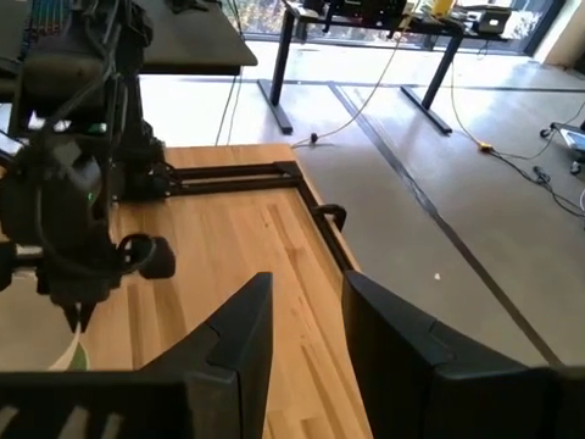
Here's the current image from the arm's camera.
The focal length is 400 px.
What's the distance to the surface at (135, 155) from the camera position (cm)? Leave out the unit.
78.1
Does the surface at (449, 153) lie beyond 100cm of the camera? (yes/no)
yes
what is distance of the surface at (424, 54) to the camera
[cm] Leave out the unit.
480.6
